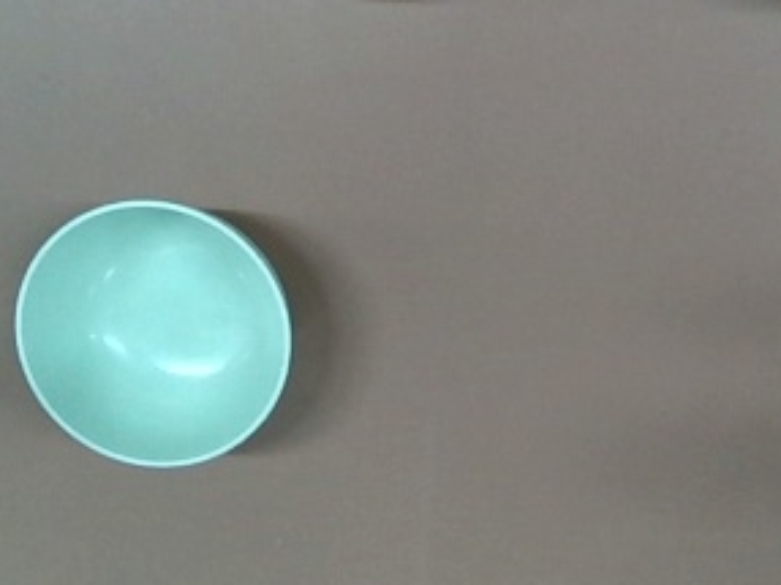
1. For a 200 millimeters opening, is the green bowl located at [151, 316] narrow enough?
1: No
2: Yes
2
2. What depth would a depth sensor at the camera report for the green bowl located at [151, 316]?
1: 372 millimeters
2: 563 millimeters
2
